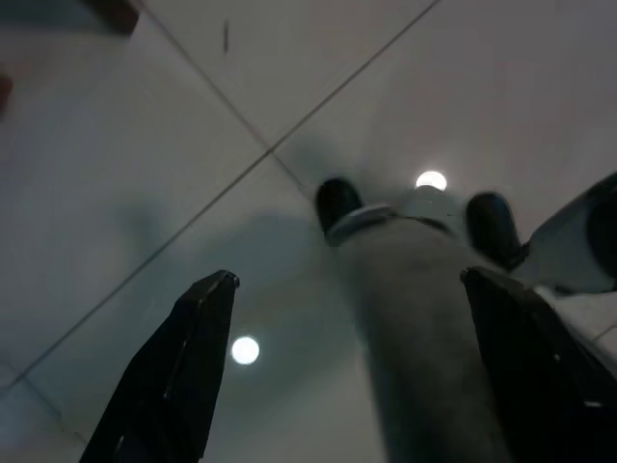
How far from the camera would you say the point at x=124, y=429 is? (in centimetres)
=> That's 6.2cm.
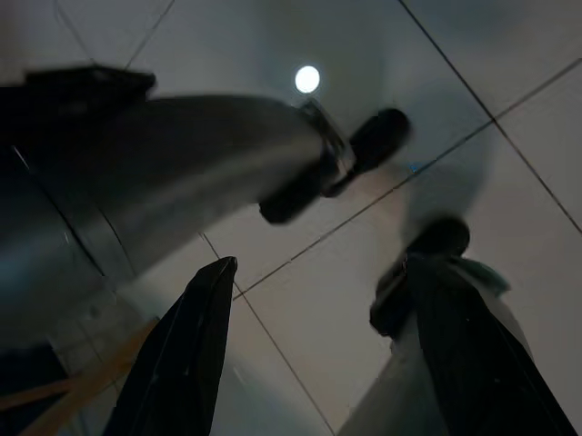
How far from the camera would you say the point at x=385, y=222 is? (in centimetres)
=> That's 63.3cm.
